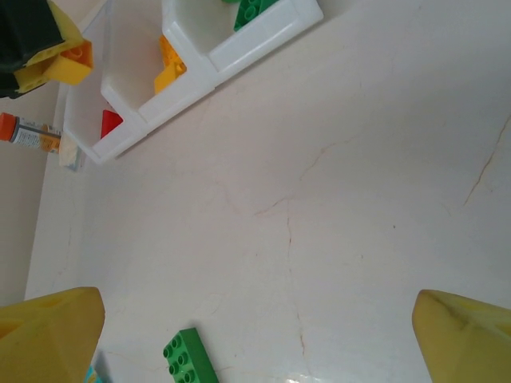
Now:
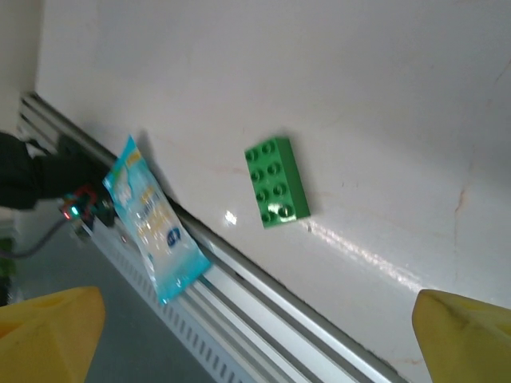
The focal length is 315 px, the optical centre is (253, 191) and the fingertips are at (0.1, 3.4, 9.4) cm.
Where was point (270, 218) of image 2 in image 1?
out of view
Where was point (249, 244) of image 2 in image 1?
out of view
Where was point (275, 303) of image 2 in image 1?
out of view
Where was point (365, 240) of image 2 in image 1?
out of view
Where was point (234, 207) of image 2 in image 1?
out of view
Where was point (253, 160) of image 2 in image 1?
[169, 355]
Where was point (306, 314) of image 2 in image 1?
out of view
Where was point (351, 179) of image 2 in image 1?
[239, 349]
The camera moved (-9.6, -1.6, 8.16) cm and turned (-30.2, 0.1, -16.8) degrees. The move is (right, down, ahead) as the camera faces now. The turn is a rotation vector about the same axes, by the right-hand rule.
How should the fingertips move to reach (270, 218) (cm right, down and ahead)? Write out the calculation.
Same point in image 1: out of view, so can't triangulate
Depth ≈ 23.2 cm
Right of the camera = (x − centre x) × depth ÷ focal length = (270 − 253) × 23.2 ÷ 315 = 1.3 cm
Down from the camera = (y − centre y) × depth ÷ focal length = (218 − 191) × 23.2 ÷ 315 = 2.0 cm
From the fingertips = (right, down, depth) − fingertips = (1.3, 2.0, 23.2) − (0.1, 3.4, 9.4) = (1.2, -1.4, 13.8) cm
Between the fingers? no
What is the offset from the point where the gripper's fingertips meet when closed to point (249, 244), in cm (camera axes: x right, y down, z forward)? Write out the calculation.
Same point in image 1: out of view, so can't triangulate
Depth ≈ 27.3 cm
Right of the camera = (x − centre x) × depth ÷ focal length = (249 − 253) × 27.3 ÷ 315 = -0.3 cm
Down from the camera = (y − centre y) × depth ÷ focal length = (244 − 191) × 27.3 ÷ 315 = 4.6 cm
From the fingertips = (right, down, depth) − fingertips = (-0.3, 4.6, 27.3) − (0.1, 3.4, 9.4) = (-0.4, 1.2, 17.9) cm
Between the fingers? no
